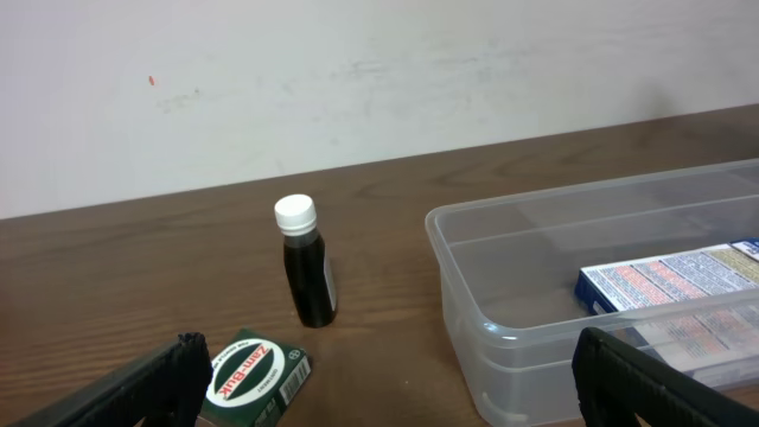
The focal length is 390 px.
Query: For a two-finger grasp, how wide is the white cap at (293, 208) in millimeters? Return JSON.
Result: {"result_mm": 29}
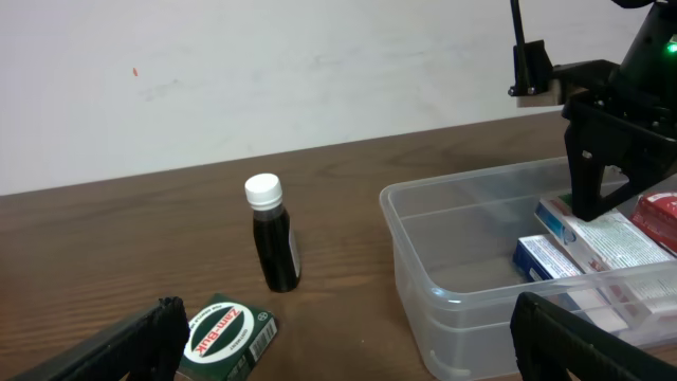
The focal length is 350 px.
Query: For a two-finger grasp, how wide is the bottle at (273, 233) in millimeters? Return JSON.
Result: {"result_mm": 33}
